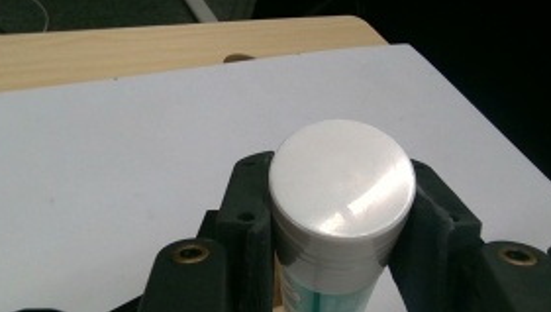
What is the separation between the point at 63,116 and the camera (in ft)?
1.103

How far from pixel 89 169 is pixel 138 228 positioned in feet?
0.196

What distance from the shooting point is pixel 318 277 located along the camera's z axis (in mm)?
93

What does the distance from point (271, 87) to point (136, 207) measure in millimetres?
196

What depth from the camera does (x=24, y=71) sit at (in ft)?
1.245

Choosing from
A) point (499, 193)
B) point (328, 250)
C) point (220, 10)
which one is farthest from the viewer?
point (220, 10)

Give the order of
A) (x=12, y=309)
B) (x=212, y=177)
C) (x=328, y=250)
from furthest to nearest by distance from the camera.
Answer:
(x=212, y=177)
(x=12, y=309)
(x=328, y=250)

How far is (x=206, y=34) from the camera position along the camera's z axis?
19.77 inches

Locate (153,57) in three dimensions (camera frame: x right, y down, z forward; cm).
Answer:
(-12.2, -9.9, 44.4)

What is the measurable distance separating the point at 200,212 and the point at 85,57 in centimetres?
20.8

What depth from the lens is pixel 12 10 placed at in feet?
4.330

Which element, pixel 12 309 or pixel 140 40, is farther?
pixel 140 40

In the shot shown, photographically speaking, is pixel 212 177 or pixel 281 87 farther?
pixel 281 87

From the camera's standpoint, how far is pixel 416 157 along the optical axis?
0.430 metres

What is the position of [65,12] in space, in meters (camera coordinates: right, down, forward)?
(-0.653, -0.445, 1.389)

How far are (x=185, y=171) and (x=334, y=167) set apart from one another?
0.257 metres

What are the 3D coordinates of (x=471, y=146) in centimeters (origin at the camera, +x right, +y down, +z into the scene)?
(22.4, -1.1, 47.3)

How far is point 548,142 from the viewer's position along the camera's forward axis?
24.67 inches

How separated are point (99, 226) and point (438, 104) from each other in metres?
0.401

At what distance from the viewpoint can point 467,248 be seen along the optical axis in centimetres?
7.7

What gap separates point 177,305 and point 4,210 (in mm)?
263

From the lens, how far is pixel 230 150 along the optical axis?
1.192 ft

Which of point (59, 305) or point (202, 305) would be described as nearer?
point (202, 305)
